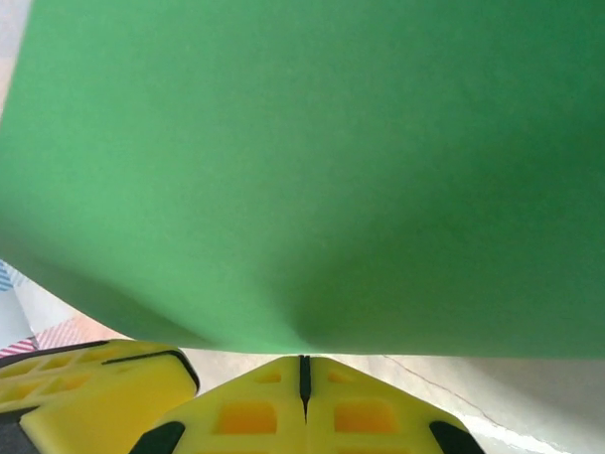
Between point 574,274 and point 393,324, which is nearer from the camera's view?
point 574,274

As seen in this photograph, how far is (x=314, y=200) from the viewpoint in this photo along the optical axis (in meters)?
0.093

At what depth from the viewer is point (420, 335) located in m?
0.098

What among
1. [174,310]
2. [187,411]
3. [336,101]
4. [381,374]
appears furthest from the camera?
[174,310]

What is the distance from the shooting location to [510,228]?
0.259 ft

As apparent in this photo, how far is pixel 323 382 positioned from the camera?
0.077 metres

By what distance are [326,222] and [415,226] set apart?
0.81 inches

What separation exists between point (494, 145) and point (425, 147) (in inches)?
0.51

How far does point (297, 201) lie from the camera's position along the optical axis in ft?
0.311

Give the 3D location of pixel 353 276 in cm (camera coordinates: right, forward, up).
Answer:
(1.3, 9.7, -1.2)

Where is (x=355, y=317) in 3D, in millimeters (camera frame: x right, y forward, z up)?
(14, 103, -24)

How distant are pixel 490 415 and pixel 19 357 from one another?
5.72 inches

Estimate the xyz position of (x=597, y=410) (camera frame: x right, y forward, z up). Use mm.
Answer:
(57, 75, -36)

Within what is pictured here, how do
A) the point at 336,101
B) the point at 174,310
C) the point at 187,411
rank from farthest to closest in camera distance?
the point at 174,310 → the point at 336,101 → the point at 187,411

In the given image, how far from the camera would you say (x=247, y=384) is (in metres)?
0.076

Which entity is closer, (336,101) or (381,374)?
(336,101)

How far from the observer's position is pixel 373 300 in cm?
9.8

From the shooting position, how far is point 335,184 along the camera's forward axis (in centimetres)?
9.0

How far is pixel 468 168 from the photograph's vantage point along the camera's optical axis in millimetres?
79

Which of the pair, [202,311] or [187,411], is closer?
[187,411]

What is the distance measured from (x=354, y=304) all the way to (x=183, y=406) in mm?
49

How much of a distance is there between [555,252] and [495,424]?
1.74 inches
